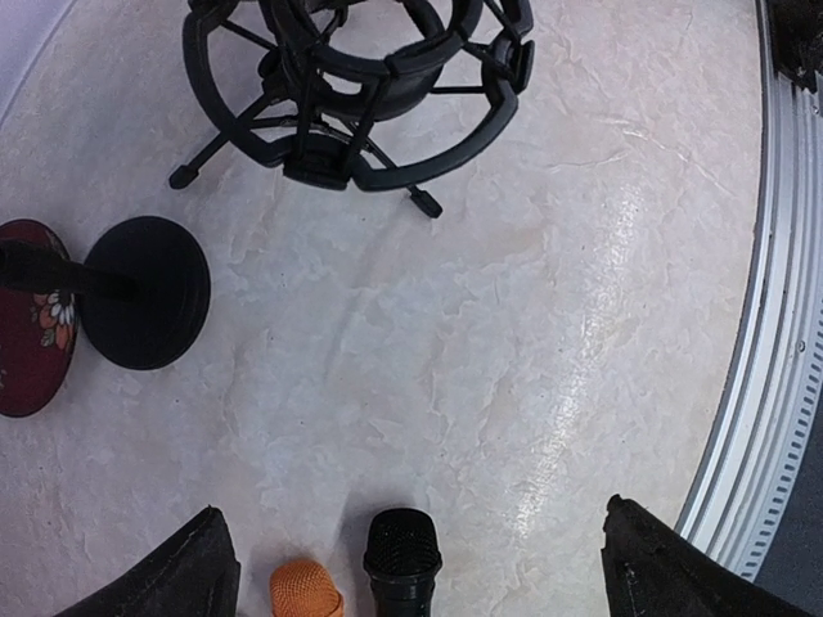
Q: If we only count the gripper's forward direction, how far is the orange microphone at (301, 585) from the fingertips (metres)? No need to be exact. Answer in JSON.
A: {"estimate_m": 0.08}
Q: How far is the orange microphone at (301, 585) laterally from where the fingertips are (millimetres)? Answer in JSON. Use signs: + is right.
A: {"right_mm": -71}
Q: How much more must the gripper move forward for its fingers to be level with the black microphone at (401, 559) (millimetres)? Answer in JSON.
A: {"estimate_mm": 92}
